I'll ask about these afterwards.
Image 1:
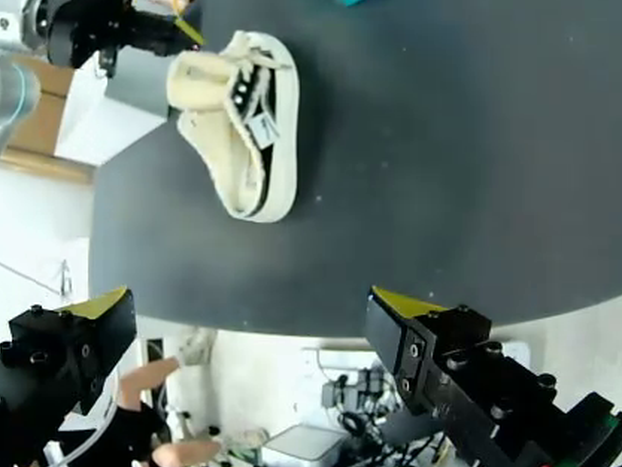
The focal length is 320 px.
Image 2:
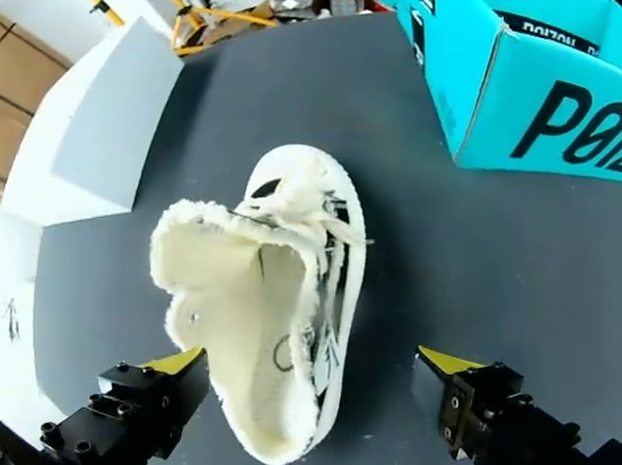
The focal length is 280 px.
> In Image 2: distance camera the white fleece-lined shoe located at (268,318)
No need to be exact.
200 millimeters.
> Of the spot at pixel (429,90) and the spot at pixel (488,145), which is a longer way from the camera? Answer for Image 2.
The spot at pixel (429,90).
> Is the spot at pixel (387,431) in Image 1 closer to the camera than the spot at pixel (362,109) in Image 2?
No.
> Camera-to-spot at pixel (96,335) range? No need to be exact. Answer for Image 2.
294 millimeters.
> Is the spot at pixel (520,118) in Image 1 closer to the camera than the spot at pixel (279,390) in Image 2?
No.
